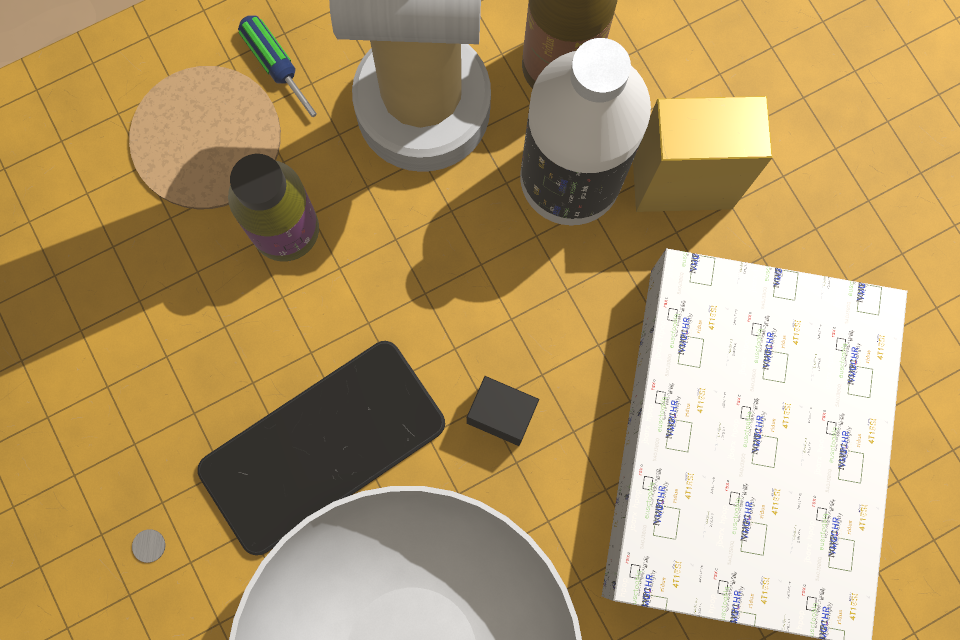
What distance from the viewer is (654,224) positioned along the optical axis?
0.726 metres

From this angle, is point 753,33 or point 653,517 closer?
point 653,517

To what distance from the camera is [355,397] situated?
69.2cm

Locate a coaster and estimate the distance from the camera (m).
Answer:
[201, 133], 0.731 m

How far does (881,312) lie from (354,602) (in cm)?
36.2

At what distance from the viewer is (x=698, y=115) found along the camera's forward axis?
0.635m

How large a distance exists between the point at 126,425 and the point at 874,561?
45.9cm

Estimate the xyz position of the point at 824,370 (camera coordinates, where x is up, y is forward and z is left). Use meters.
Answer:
(-0.030, 0.648, -0.203)

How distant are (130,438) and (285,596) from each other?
0.147 meters

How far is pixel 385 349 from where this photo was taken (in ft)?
2.292

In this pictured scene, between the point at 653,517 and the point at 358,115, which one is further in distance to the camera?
the point at 358,115

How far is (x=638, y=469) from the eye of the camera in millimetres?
635

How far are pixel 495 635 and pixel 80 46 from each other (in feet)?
1.566

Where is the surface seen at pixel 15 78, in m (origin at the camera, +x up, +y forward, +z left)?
(0.163, 0.742, 0.314)

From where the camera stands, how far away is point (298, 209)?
65.2cm

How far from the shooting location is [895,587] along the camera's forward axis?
680 millimetres

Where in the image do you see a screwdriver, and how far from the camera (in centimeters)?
(271, 55), 72.9 centimeters

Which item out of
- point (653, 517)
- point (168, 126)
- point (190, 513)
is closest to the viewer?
point (653, 517)

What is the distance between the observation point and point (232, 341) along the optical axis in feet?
2.319
